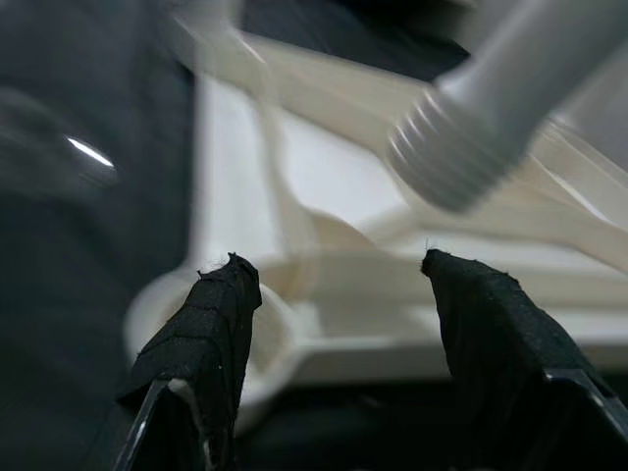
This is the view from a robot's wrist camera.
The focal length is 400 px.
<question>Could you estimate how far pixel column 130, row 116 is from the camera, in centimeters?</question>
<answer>27.3 centimeters</answer>
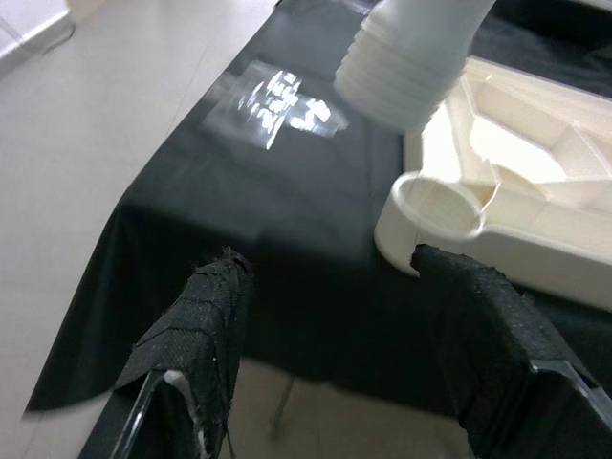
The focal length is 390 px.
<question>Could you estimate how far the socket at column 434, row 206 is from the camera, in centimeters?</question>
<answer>27.9 centimeters</answer>
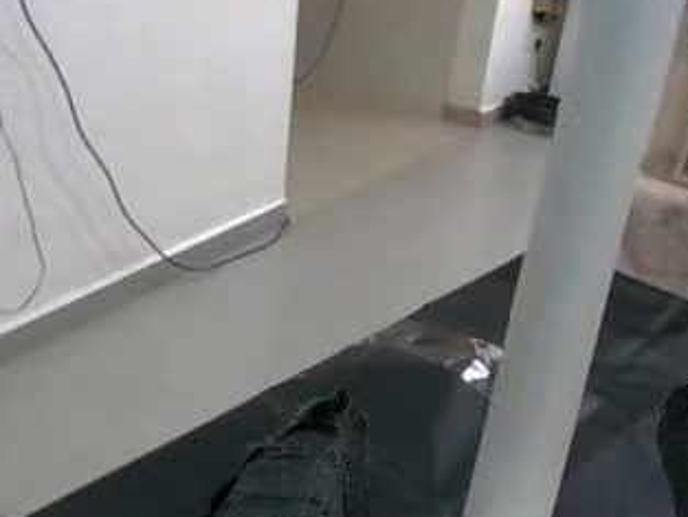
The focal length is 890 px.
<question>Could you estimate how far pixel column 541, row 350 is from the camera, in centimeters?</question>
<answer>28.9 centimeters</answer>
